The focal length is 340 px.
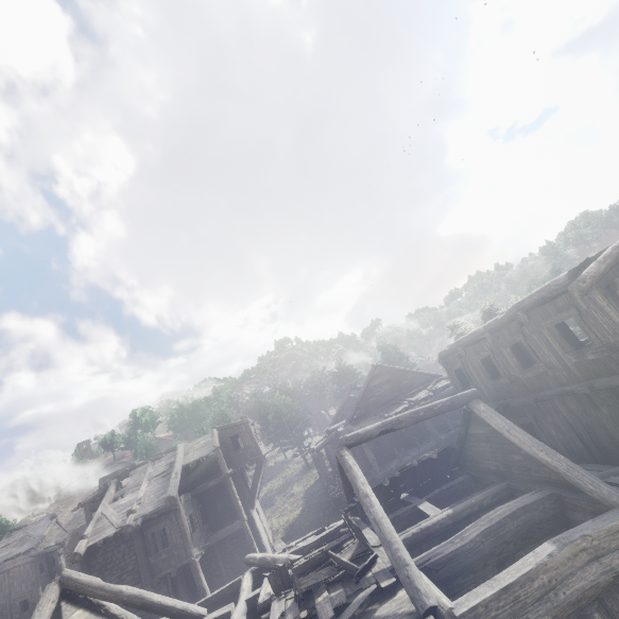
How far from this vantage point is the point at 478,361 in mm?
14769

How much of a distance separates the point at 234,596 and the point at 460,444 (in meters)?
10.5

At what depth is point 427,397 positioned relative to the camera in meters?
24.0

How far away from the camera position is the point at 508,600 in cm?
629

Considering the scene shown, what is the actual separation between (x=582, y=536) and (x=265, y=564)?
10.9 metres

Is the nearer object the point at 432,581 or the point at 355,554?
the point at 432,581

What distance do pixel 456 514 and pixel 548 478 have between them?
115 inches

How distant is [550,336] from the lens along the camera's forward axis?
10.8m

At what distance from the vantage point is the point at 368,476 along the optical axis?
73.9 ft

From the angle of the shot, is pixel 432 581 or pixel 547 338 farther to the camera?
pixel 547 338

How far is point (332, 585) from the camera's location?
9175mm

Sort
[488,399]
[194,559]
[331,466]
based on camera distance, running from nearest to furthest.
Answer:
[488,399]
[194,559]
[331,466]

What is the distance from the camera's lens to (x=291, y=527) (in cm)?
2774

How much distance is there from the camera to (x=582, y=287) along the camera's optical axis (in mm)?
9193

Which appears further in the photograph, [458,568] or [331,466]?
[331,466]

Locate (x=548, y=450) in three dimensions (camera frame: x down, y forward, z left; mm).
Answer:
(3630, 8970, -6121)

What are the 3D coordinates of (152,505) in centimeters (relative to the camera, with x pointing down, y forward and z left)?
(1044, 1816, 837)

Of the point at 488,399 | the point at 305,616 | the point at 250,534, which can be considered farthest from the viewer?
the point at 250,534

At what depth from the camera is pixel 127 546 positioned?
57.6ft

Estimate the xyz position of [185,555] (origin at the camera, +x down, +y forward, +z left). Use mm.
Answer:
(12641, 17660, 6396)

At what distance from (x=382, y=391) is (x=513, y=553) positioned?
1754cm

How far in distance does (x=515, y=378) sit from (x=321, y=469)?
2114cm

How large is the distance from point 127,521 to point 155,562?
97.8 inches
